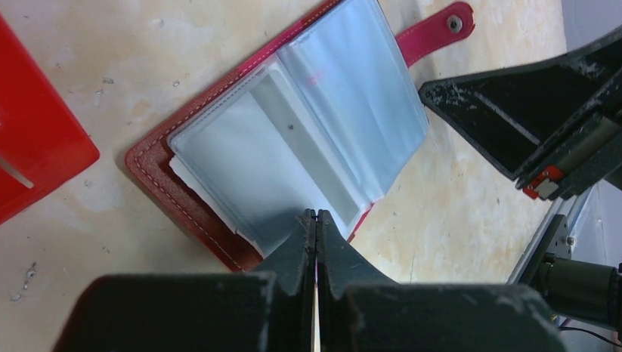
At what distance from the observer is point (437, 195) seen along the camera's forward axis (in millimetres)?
239

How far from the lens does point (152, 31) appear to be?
0.118 metres

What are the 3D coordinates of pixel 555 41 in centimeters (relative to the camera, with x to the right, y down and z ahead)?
(31.4, -17.3, 40.9)

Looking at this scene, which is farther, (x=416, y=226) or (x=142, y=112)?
(x=416, y=226)

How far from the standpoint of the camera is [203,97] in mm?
128

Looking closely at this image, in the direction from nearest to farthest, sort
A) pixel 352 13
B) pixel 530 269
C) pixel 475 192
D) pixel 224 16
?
pixel 224 16 → pixel 352 13 → pixel 475 192 → pixel 530 269

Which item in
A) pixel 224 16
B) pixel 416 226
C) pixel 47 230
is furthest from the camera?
pixel 416 226

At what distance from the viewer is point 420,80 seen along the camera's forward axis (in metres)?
0.223

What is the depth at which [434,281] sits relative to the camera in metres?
0.239

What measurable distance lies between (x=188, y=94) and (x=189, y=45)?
19 millimetres

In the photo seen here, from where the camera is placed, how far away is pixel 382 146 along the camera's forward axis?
0.182m

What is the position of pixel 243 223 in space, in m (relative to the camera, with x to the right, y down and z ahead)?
(-0.028, 0.020, 0.136)

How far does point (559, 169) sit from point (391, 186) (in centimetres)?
8.7

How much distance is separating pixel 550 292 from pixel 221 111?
0.387 meters

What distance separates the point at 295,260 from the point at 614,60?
171 millimetres

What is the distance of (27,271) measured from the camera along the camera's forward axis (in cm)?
9.8

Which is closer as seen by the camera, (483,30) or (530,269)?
(483,30)

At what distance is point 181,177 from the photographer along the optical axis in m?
0.121

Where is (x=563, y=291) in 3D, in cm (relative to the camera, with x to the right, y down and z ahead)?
(26.1, 12.0, 33.0)

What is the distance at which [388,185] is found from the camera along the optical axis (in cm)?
18.5

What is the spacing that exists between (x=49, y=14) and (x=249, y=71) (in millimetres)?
67

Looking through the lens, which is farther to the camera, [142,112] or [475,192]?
[475,192]

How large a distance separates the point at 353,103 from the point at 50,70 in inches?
4.82
